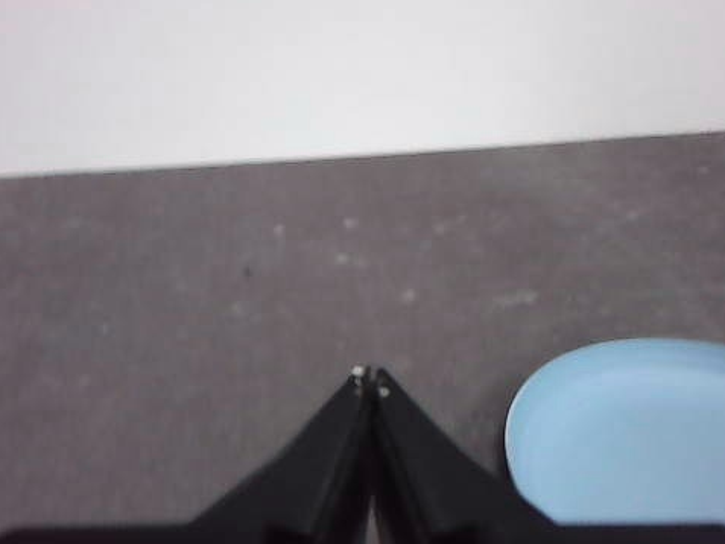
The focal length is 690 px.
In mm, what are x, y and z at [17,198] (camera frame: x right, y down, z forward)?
(-339, -73, 685)

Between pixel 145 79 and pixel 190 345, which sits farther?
pixel 145 79

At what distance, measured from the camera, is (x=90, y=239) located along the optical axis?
1.959 ft

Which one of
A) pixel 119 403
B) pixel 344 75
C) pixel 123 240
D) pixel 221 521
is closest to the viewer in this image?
pixel 221 521

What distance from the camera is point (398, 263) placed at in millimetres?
552

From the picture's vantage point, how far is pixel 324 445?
99 mm

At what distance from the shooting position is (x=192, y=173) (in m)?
0.744

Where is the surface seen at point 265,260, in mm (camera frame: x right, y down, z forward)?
(-79, -9, 559)

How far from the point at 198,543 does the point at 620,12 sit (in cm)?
82.5

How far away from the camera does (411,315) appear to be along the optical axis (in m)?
0.482

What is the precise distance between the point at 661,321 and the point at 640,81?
43.7cm

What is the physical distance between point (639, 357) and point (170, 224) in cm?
41.0

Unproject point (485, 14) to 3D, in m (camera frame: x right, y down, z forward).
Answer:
(0.133, -0.278, 0.736)

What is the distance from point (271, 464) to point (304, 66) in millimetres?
686

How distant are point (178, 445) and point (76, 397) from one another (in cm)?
8.0

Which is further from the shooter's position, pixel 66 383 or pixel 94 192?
pixel 94 192

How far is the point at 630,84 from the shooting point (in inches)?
31.62

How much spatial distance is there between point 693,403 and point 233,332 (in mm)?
283

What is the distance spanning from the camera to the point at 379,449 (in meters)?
0.106

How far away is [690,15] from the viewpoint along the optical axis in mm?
775

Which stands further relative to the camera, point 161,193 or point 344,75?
point 344,75

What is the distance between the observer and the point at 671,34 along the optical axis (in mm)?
781

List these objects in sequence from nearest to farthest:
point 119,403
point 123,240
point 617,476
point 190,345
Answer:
point 617,476, point 119,403, point 190,345, point 123,240
